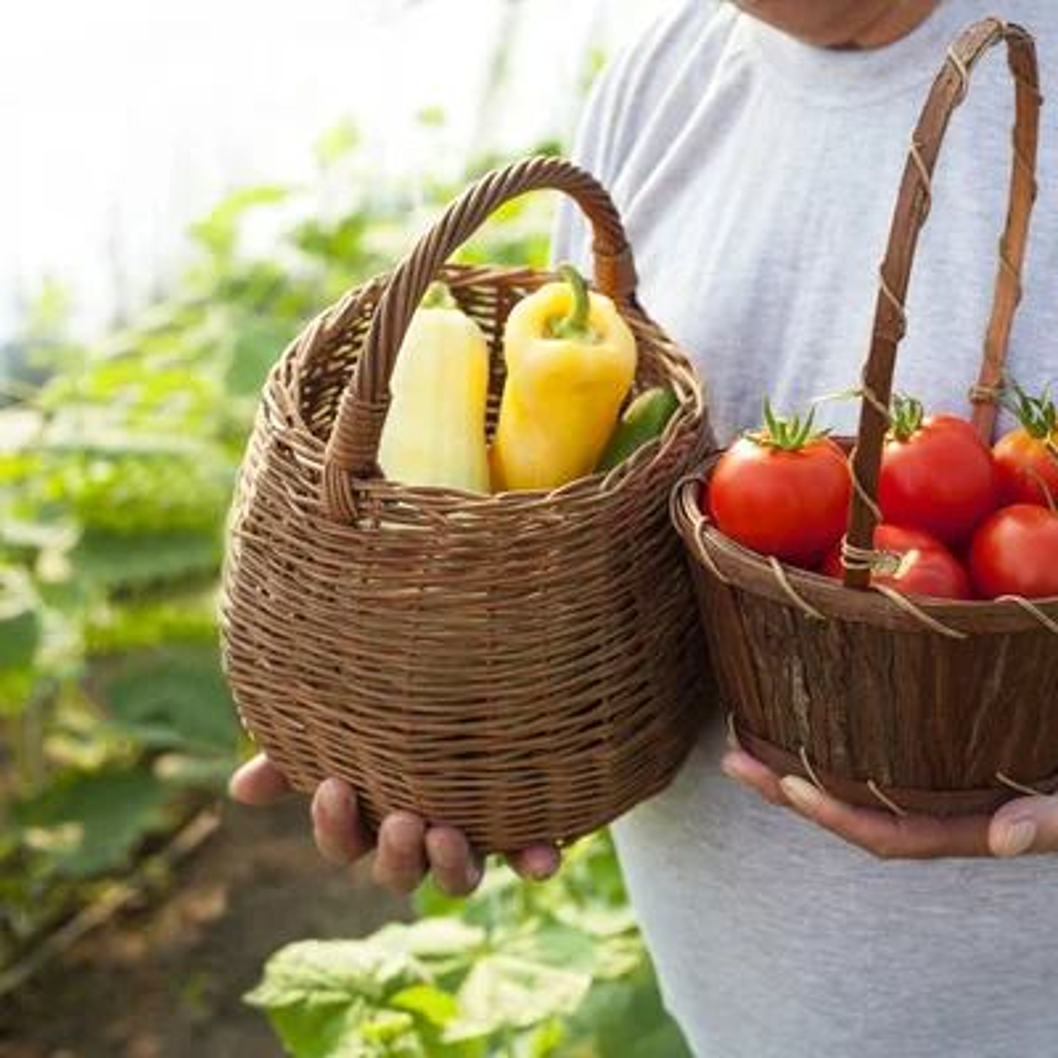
Operator: If I'm looking through this camera, how far away is the wicker basket at 887,646? Measure in m.
Robot: 1.24 m.
Operator: Does the yellow bell pepper at 559,384 have a width larger than 0.03 m? (yes/no)
Robot: Yes.
Operator: In the real world, how long is the wooden basket handle at 908,242? Measure in m.
Robot: 0.28 m.
Operator: Not the length, the width: how wide is the red tomato at 781,493? Measure in m.
Robot: 0.07 m.
Operator: I want to know how far the yellow bell pepper at 559,384 is from the camera. Measure in m.
Robot: 1.40 m.
Operator: How far off is the wooden basket handle at 908,242 from the basket rim at 884,607? Measure in m.
Robot: 0.17 m.
